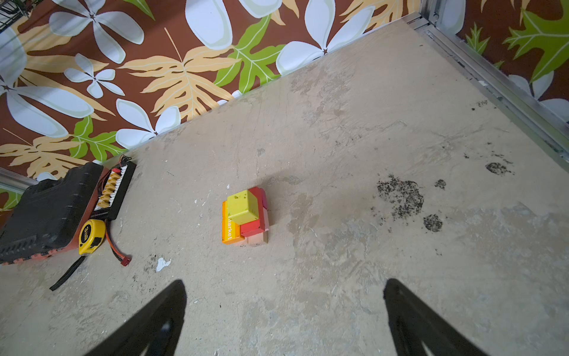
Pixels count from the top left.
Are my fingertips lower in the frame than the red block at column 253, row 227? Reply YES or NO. YES
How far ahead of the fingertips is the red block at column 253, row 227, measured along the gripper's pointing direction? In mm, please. 142 mm
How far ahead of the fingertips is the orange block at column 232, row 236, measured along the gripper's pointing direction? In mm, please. 142 mm
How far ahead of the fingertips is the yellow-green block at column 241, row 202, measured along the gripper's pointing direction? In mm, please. 146 mm
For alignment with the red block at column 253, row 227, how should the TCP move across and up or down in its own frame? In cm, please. 3.6 cm left, then 8.4 cm down
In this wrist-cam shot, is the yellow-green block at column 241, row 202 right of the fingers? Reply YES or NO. NO
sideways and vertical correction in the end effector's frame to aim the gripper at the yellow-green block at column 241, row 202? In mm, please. 49 mm left, then 50 mm down
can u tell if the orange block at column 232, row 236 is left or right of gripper left
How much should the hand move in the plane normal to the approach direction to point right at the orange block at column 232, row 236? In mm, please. 66 mm left, then 98 mm down
